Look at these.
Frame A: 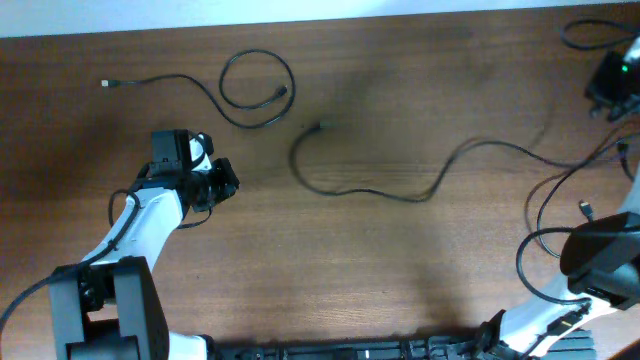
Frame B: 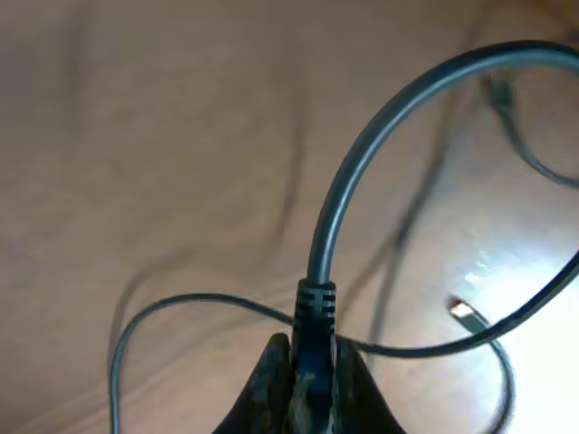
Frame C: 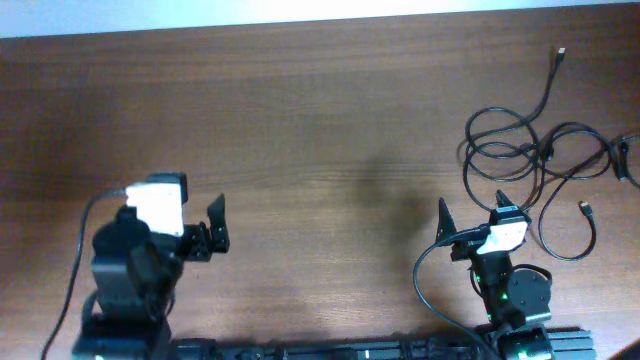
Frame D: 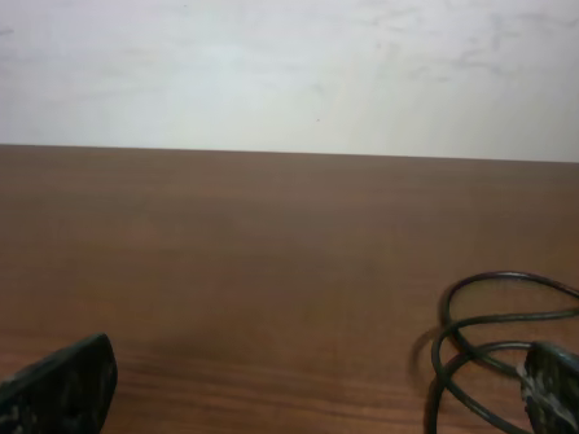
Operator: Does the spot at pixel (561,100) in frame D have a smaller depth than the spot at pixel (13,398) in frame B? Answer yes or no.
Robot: No.
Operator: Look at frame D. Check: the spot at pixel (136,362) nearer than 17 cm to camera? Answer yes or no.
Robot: No.
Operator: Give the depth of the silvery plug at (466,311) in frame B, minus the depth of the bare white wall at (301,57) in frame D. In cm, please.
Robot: -24.0
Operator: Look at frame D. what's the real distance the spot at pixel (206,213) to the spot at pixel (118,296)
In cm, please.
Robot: 14.9
